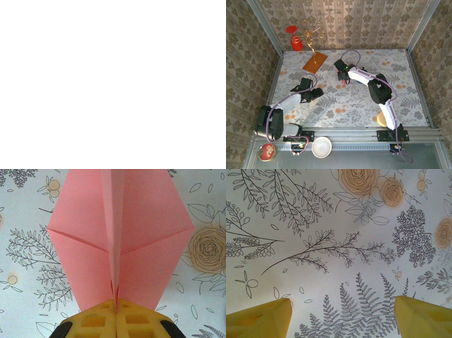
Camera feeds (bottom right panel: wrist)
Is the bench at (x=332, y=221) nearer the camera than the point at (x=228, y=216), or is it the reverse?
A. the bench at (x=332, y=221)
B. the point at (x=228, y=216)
B.
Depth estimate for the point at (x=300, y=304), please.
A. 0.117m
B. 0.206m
A.
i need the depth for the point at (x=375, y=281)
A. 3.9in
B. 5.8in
B.
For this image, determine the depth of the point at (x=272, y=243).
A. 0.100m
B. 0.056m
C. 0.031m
A.
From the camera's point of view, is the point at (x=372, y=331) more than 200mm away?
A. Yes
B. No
B.
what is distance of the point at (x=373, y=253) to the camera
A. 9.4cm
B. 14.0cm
B.
